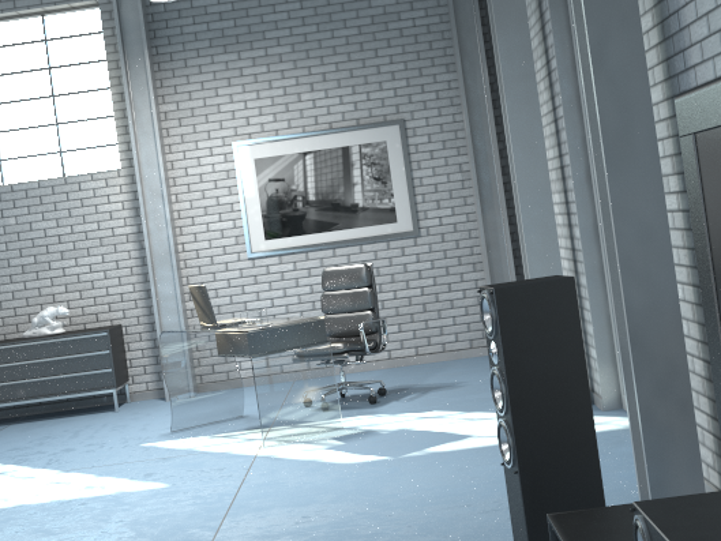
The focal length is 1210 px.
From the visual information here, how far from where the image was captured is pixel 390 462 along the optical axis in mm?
6439

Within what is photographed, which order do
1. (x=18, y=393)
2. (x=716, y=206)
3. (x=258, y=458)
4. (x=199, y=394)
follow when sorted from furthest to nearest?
(x=18, y=393), (x=199, y=394), (x=258, y=458), (x=716, y=206)

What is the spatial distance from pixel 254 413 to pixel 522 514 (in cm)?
552

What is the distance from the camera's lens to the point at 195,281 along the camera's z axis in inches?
411

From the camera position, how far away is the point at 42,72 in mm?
10579

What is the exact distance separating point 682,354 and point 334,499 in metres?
1.97

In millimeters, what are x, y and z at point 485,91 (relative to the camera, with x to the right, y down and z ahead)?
(1051, -1498, 10109)

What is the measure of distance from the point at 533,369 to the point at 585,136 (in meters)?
3.83

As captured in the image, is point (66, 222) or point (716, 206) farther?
point (66, 222)

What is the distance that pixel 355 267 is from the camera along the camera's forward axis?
8852mm

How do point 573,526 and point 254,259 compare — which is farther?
point 254,259

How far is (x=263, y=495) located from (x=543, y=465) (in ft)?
9.25

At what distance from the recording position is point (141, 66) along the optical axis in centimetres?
1015

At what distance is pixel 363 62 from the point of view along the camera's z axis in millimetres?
10345

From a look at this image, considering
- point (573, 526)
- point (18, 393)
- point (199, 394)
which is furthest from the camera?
point (18, 393)

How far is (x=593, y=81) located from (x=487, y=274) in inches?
224

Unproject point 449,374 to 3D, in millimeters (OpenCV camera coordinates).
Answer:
(696, 812, 9582)

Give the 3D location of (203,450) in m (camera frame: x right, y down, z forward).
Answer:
(-0.98, 1.12, 7.57)

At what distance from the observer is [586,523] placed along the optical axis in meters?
2.92

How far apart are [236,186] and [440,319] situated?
6.90 ft

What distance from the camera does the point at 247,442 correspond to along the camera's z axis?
766 cm

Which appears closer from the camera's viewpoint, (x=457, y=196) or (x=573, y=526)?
(x=573, y=526)

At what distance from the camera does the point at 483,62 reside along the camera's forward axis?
1003cm
